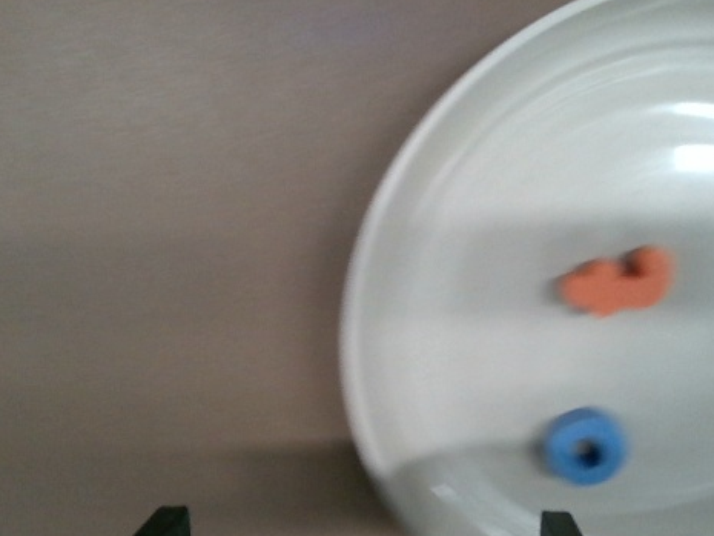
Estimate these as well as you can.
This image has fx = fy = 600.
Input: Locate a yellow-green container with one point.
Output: Not visible.
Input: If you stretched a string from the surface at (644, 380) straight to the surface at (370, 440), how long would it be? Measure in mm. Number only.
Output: 89
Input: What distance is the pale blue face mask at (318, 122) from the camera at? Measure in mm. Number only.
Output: Not in this picture.
